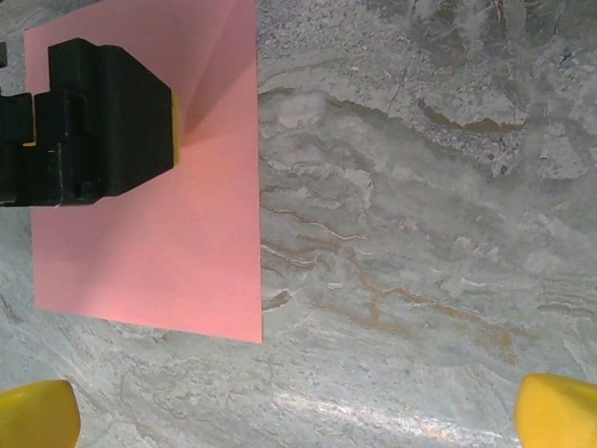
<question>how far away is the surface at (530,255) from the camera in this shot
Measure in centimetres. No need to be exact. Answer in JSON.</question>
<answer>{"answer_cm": 16}</answer>
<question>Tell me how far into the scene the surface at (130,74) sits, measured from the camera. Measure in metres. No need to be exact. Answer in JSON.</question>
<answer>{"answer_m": 0.18}</answer>
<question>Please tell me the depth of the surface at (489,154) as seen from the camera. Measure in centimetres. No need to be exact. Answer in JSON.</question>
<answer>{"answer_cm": 17}</answer>
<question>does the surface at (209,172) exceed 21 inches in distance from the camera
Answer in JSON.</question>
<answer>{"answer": false}</answer>
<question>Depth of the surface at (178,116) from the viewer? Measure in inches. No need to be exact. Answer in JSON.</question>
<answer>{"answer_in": 10}</answer>
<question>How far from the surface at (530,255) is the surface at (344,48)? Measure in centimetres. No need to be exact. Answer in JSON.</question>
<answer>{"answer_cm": 11}</answer>
